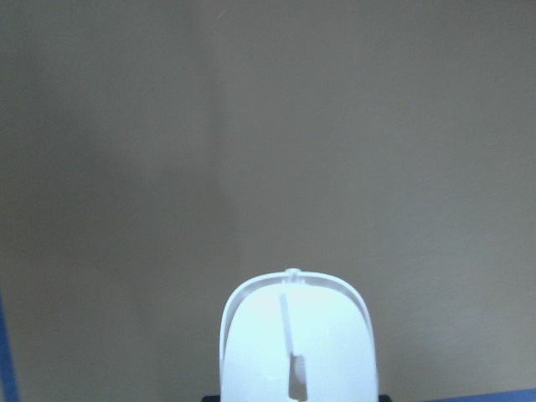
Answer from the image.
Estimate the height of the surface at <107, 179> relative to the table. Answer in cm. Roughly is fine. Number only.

0

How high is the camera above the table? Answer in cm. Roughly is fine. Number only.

23

